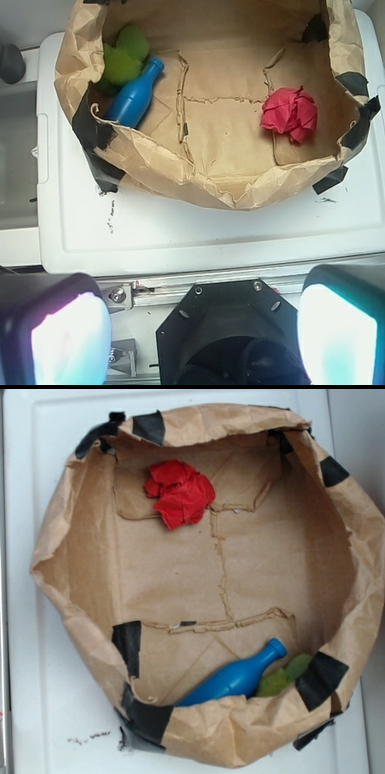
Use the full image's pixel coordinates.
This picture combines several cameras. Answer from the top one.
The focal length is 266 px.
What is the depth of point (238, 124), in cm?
29.8
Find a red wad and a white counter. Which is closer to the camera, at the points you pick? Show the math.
Red wad: at (290, 112), depth ≈ 24.8 cm
White counter: at (217, 232), depth ≈ 28.7 cm
Depths: 24.8 < 28.7
Answer: red wad
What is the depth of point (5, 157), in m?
0.308
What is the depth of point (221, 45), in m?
0.306
